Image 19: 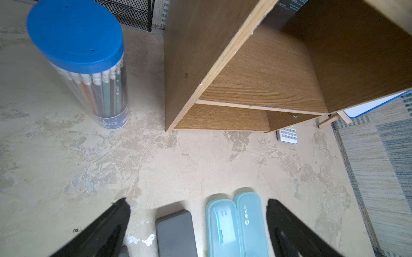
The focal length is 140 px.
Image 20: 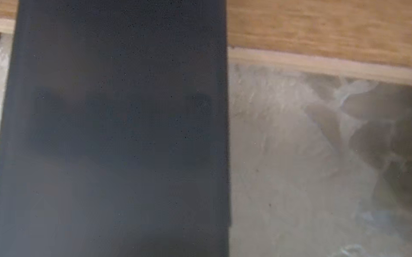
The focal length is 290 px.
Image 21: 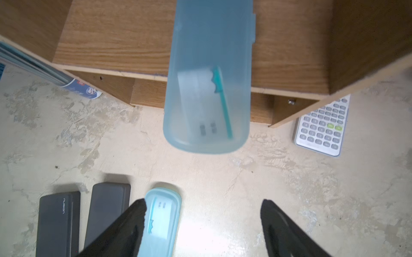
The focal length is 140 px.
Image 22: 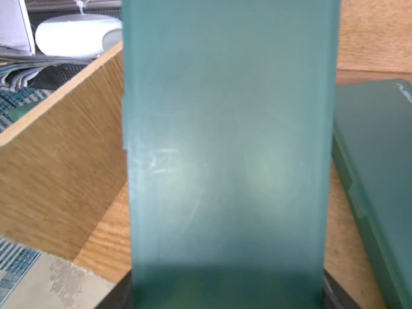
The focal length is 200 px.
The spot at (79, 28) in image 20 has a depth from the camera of 9.1cm.
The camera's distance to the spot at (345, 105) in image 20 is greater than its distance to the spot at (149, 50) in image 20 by 4.7cm.
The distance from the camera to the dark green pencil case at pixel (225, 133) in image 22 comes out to 6.3cm.
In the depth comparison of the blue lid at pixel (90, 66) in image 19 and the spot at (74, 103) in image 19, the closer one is the blue lid at pixel (90, 66) in image 19.
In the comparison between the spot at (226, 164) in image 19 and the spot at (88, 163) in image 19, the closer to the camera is the spot at (88, 163) in image 19.
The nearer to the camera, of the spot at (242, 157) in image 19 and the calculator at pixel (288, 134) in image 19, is the spot at (242, 157) in image 19.
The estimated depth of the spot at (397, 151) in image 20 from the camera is 13.5cm.
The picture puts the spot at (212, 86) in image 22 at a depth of 6.3cm.
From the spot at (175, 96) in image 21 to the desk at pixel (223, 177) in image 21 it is 21.7cm.
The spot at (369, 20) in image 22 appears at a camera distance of 17.2cm.
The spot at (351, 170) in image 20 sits 13.2cm from the camera.
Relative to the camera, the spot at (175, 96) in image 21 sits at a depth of 13.2cm.
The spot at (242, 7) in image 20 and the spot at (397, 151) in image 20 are 8.6cm apart.
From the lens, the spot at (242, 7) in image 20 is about 12.5cm away.
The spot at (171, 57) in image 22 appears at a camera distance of 6.3cm.
